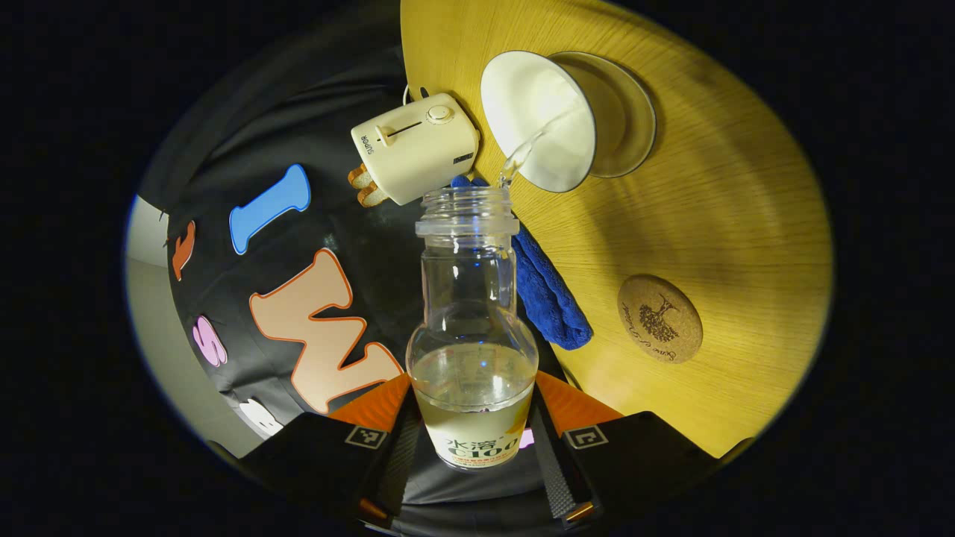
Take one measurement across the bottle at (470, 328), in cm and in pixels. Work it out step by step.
Physical span ≈ 4.8 cm
Endpoints: (411, 337), (522, 321)
Span in the image = √((522 - 411)² + (337 - 321)²) = 112 px
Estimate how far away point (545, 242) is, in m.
0.31
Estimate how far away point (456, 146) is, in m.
0.26
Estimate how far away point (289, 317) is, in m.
0.43
